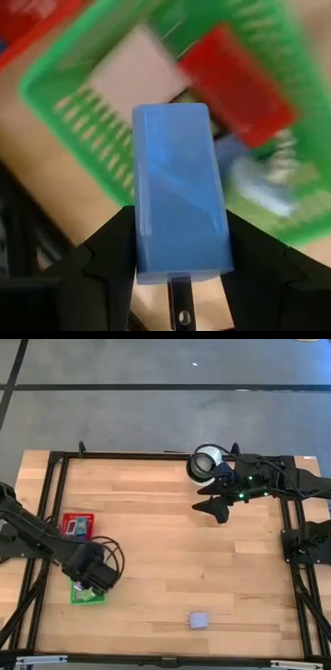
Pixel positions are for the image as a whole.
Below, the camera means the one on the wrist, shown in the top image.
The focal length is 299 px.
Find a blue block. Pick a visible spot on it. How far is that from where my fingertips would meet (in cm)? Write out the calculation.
Where the fingertips would meet: pixel (174, 220), depth ≈ 11.0 cm
Blue block: pixel (177, 188), depth ≈ 8.7 cm
Ahead = object depth − fingertip depth = 8.7 − 11.0 = -2.3 cm
Right of the fingertips ≈ -0.1 cm
Down from the fingertips ≈ -1.3 cm
Straight-line distance = √(ahead² + right² + down²) = √((-2.3)² + (-0.1)² + (-1.3)²) = 2.6 cm
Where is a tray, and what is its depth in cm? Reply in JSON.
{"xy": [309, 120], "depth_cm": 14.3}
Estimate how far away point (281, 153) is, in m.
0.155
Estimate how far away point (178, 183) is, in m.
0.087
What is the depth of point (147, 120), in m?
0.094
